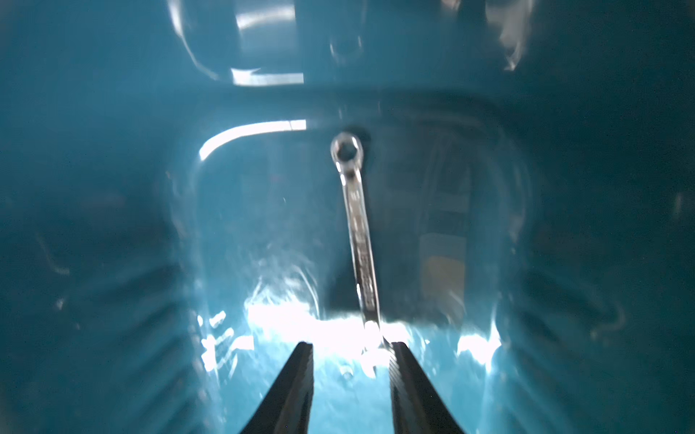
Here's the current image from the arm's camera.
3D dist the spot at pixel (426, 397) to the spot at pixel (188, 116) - 10.9 cm
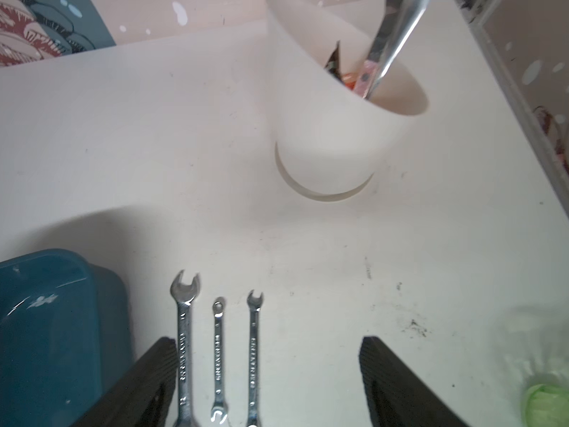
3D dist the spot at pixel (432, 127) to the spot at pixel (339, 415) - 31.9 cm
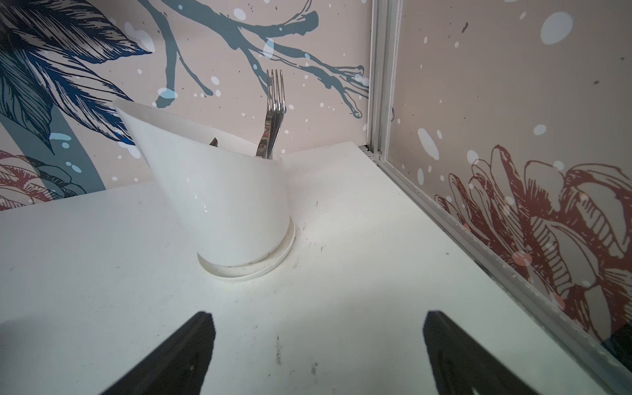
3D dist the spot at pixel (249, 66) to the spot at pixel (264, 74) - 3.0 cm
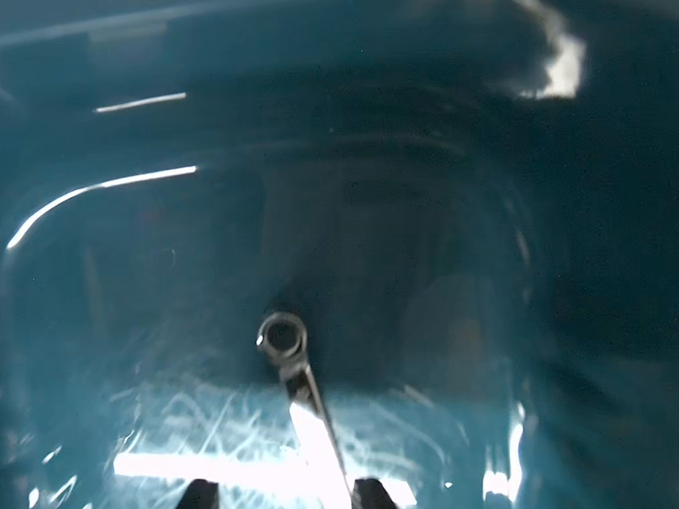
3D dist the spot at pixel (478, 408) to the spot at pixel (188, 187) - 9.0 cm
